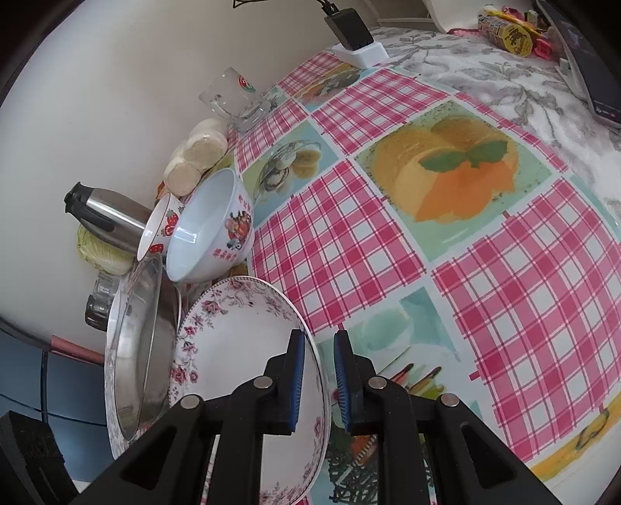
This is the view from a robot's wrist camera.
how about the spot at pixel [376, 263], is it farther than 6 cm from the camera
Yep
how about the spot at pixel [342, 113], is it farther than 53 cm from the camera
Nope
how about the spot at pixel [393, 447], is it farther than 2 cm from the camera
Yep
how about the spot at pixel [238, 471], is it farther than 7 cm from the camera
Nope
how about the spot at pixel [489, 384], is it farther than 6.3 cm from the camera
Yep
